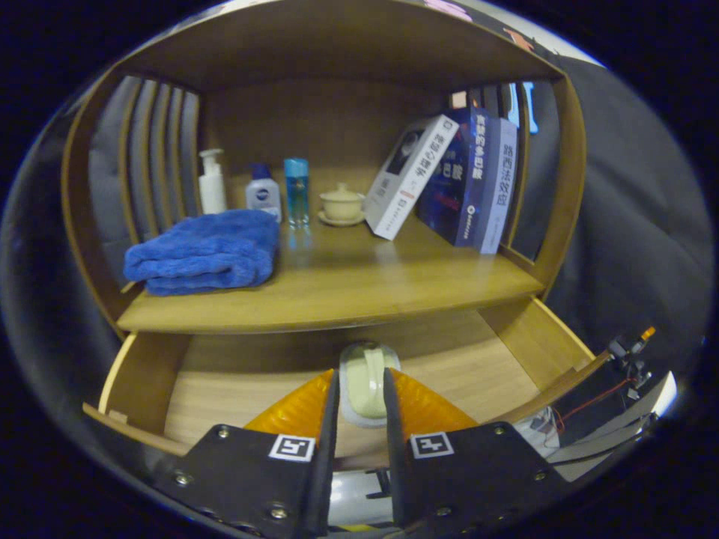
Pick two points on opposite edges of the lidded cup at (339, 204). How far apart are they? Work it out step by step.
True span ≈ 7.4 cm
Edges: (320, 204), (362, 204)
Apparent span = 362 − 320 = 42 px
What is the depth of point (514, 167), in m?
0.28
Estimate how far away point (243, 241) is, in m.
0.23
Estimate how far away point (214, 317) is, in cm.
20.6
